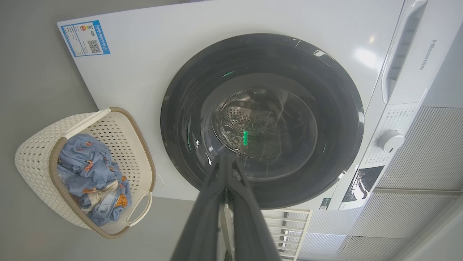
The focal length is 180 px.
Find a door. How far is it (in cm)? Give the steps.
Position in the image: (180, 108)
Edge pixels: (167, 89), (359, 148)
Apparent span = √((359 - 167)² + (148 - 89)²) = 201 px
Real span ≈ 44.1 cm
Distance from the camera = focal length × real span / apparent span = 180 × 44.1 / 201 = 39.5 cm
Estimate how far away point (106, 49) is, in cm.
38.0
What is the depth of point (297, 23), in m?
0.311
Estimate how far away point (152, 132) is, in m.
0.497
